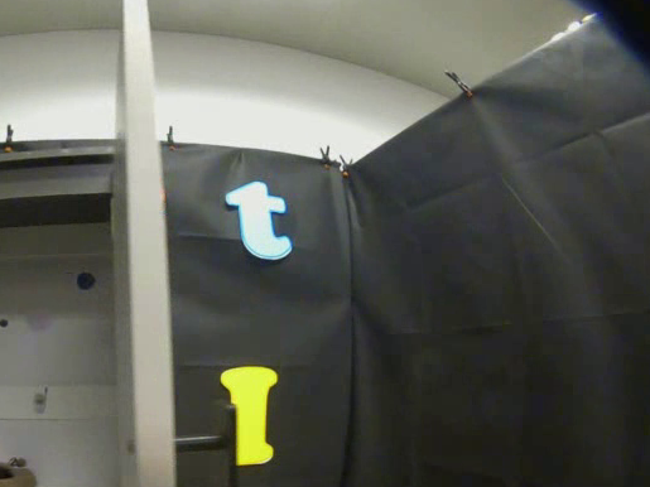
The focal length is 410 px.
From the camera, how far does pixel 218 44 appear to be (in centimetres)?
158.8

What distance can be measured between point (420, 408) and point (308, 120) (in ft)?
3.914

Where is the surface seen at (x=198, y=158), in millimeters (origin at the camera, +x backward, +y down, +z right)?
(-1259, -319, -373)

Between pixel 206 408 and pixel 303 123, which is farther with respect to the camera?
pixel 303 123

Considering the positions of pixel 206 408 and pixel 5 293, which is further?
pixel 206 408

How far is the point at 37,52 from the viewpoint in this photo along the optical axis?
1.173m

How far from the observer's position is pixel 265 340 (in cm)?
112.0

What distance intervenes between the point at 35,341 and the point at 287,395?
0.713 m

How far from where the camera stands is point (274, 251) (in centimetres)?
123.6

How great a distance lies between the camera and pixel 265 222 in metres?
1.262

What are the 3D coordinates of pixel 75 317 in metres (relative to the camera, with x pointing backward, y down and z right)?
(-0.656, 0.148, -0.461)

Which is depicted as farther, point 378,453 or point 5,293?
point 378,453

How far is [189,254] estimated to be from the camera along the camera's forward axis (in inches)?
43.88

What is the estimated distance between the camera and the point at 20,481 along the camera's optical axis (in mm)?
421

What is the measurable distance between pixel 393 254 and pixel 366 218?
18.4 cm

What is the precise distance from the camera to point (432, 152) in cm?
116.6

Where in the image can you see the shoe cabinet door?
[140, 249]

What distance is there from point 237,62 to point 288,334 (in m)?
1.259
